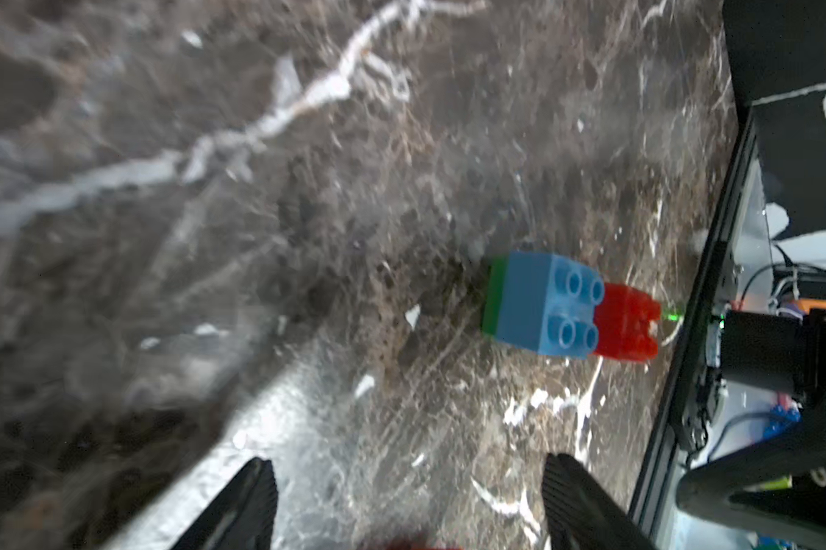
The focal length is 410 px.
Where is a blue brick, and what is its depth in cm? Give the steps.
Pixel: (554, 290)
Opposite edges: (499, 297), (593, 311)
Size in the image = sqrt((593 - 499)^2 + (311 - 297)^2) = 95 px
Physical size: about 3.5 cm
Distance from the camera = focal length * physical size / size in the image = 410 * 3.5 / 95 = 15.1 cm
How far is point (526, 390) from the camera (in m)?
0.201
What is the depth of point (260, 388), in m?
0.113
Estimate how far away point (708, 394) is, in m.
0.359
